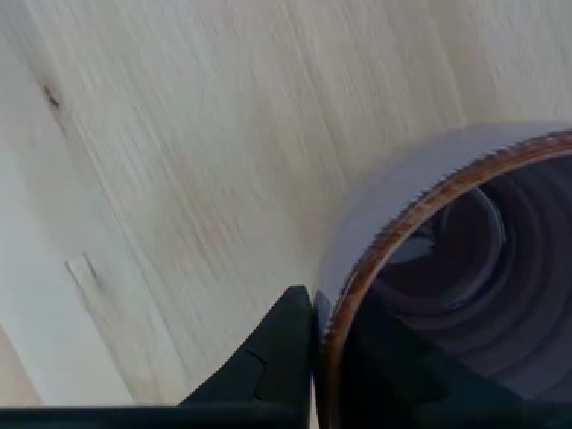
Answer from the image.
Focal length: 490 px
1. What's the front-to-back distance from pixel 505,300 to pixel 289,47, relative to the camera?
Around 7.4 cm.
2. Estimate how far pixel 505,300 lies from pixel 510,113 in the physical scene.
Around 11.0 cm.
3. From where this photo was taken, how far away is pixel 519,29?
Around 21.4 cm.
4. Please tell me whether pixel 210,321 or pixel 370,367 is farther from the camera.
Pixel 210,321.
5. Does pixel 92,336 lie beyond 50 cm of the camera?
No.
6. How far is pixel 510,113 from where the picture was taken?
Around 21.9 cm.
